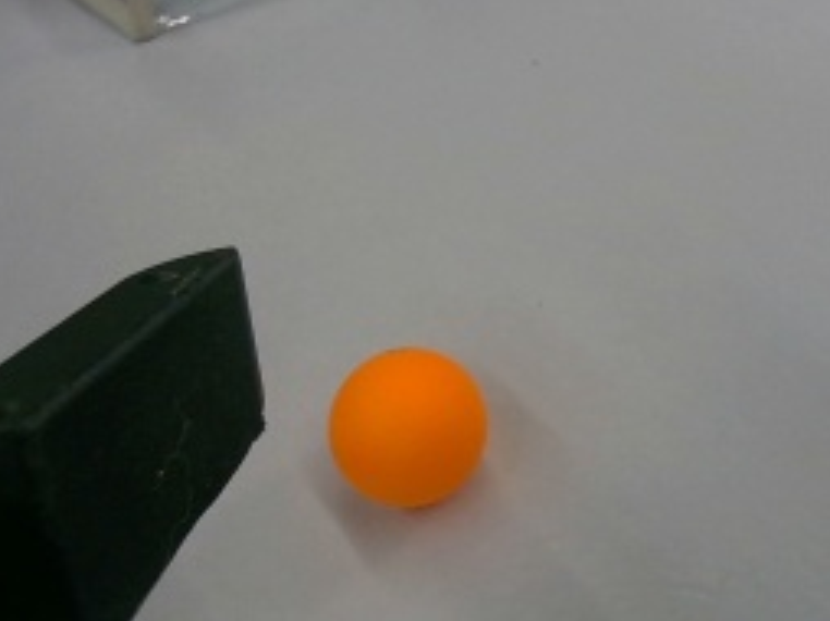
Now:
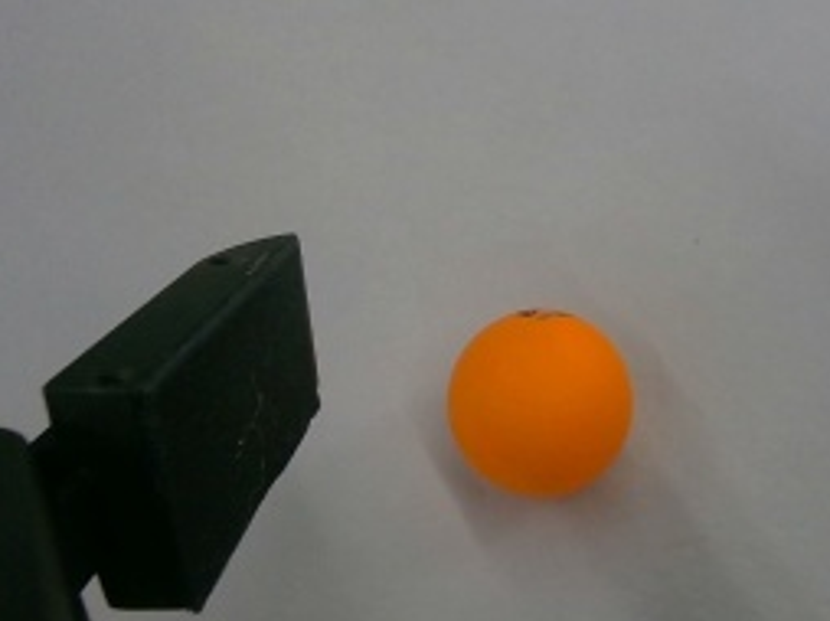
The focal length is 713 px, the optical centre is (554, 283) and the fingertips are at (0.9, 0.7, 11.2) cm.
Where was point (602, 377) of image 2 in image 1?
[462, 399]
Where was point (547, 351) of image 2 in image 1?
[412, 376]
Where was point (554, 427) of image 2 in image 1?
[422, 436]
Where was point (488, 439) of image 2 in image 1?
[367, 459]
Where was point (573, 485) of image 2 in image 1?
[444, 491]
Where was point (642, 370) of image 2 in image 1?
[496, 399]
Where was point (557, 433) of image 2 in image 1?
[424, 441]
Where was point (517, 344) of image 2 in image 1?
[387, 374]
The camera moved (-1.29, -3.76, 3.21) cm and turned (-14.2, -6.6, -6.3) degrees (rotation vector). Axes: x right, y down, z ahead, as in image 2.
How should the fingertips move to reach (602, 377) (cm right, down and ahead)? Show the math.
In image 1: (462, 399)
Lens distortion: small
With the camera's turn undone = (462, 399) rotated by (14.2, 6.6, 6.3) degrees = (543, 215)
Disparity in y = 215 − 377 = -162 px
Pixels from centre = 215 − 283 = -68 px
Depth = (focal length × move down − pixels from centre × move ahead) ÷ disparity = (713 × (-3.76) − (-68) × 3.21) ÷ (-162) = (-2680.88 − (-218.28)) ÷ (-162) = -2462.6 ÷ (-162) = 15.2 cm
Right of the camera = (x − centre x) × depth ÷ focal length = (602 − 554) × 15.2 ÷ 713 = 1.0 cm
Down from the camera = (y − centre y) × depth ÷ focal length = (377 − 283) × 15.2 ÷ 713 = 2.0 cm
From the fingertips = (right, down, depth) − fingertips = (1.0, 2.0, 15.2) − (0.9, 0.7, 11.2) = (0.1, 1.3, 4.0) cm
If I closed now, would that point be between the fingertips? no
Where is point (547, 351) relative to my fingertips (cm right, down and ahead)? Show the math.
In image 1: (412, 376)
Lens distortion: small
With the camera's turn undone = (412, 376) rotated by (14.2, 6.6, 6.3) degrees = (497, 187)
Disparity in y = 187 − 351 = -164 px
Pixels from centre = 187 − 283 = -96 px
Depth = (focal length × move down − pixels from centre × move ahead) ÷ disparity = (713 × (-3.76) − (-96) × 3.21) ÷ (-164) = (-2680.88 − (-308.16)) ÷ (-164) = -2372.72 ÷ (-164) = 14.5 cm
Right of the camera = (x − centre x) × depth ÷ focal length = (547 − 554) × 14.5 ÷ 713 = -0.1 cm
Down from the camera = (y − centre y) × depth ÷ focal length = (351 − 283) × 14.5 ÷ 713 = 1.4 cm
From the fingertips = (right, down, depth) − fingertips = (-0.1, 1.4, 14.5) − (0.9, 0.7, 11.2) = (-1.0, 0.7, 3.3) cm
If I closed now, would that point be between the fingertips? no
